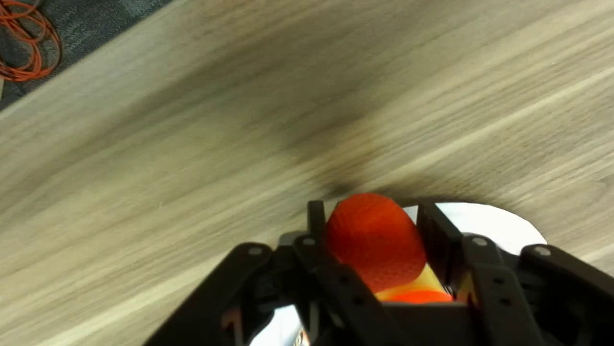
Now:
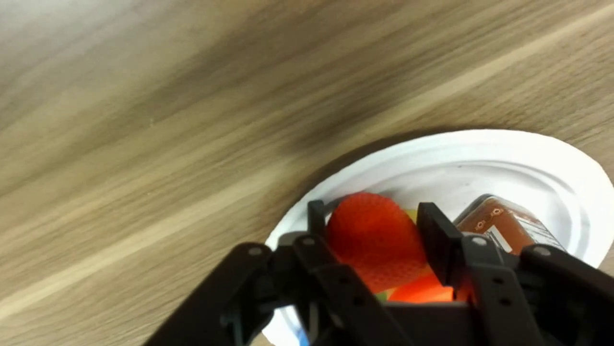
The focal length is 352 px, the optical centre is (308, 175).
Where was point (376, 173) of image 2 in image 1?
hidden
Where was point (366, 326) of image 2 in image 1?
on the gripper
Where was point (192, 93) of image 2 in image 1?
[195, 181]
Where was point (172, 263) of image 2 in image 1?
hidden
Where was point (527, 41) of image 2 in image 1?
[465, 134]
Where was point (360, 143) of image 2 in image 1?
hidden
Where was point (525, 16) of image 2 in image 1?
[462, 117]
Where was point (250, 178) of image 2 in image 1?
hidden
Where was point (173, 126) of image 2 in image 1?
[179, 206]
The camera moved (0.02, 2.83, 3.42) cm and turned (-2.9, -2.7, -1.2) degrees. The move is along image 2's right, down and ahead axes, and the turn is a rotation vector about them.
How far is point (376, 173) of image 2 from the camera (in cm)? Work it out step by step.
In image 1: hidden, so can't triangulate
Depth ≈ 16.5 cm
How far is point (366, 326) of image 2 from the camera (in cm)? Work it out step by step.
In image 1: it moves with the camera, so can't triangulate
Depth ≈ 7.7 cm
